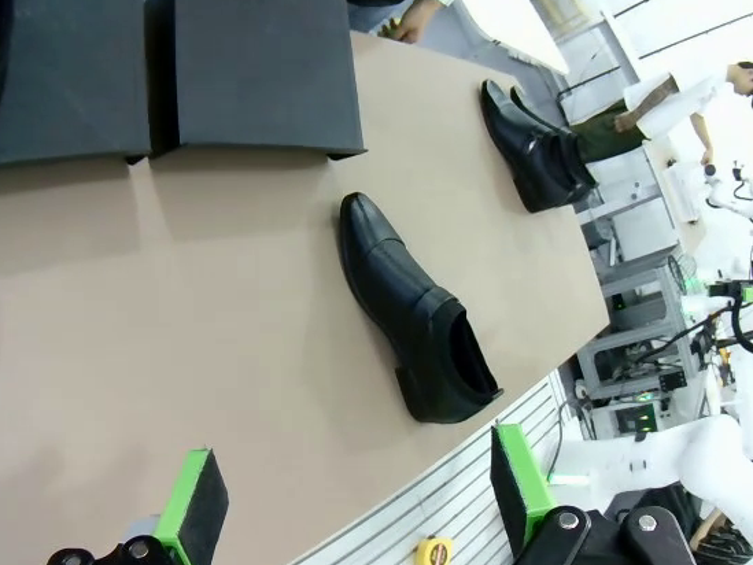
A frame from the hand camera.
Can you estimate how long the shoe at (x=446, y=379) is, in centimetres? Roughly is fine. 27 cm
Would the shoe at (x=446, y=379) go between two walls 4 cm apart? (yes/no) No
